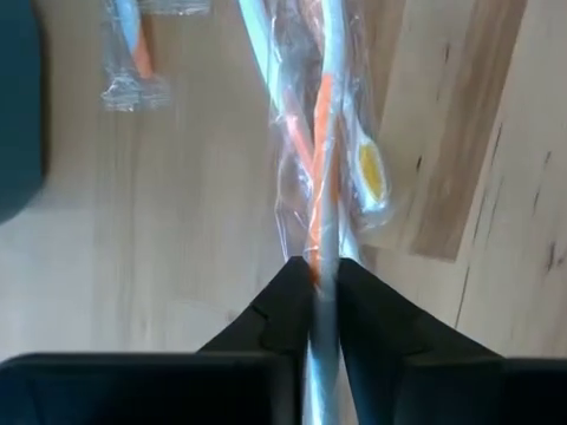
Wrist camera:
Q: Range to the spot at x=412, y=100 in inches? Return JSON.
A: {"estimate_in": 6.4}
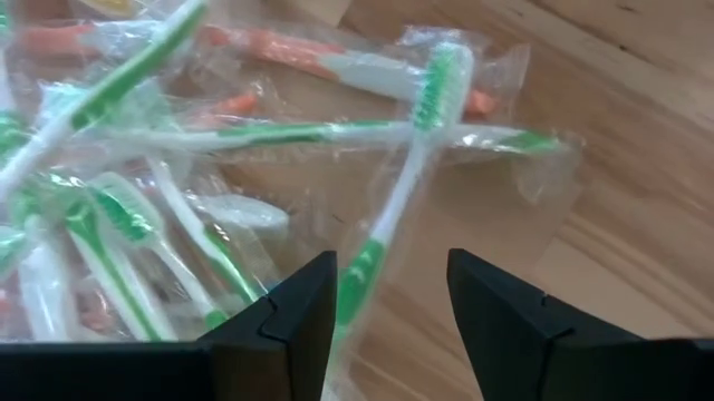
Q: Range to the spot at x=481, y=270 in inches? Return JSON.
A: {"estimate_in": 3.5}
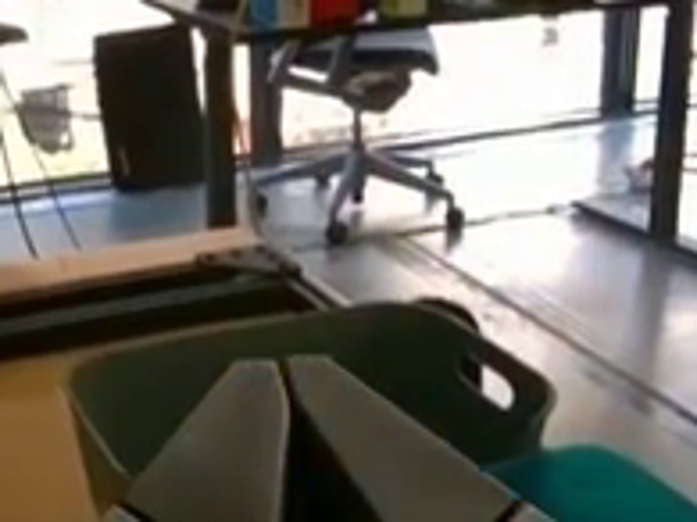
Q: Range to the spot at x=677, y=423 in inches? Return JSON.
A: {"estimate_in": 96.3}
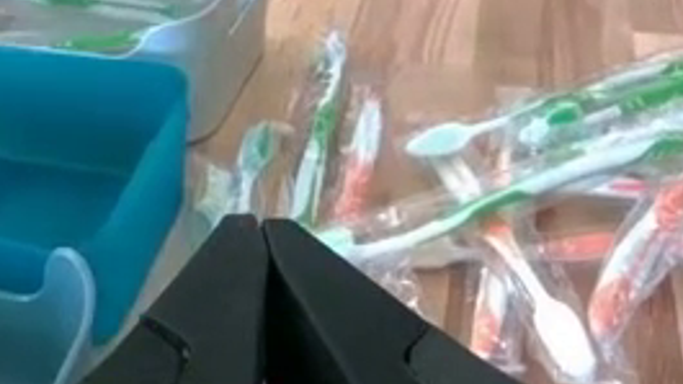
Q: Range to the spot at x=88, y=215 in inches? Return JSON.
A: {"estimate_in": 16.2}
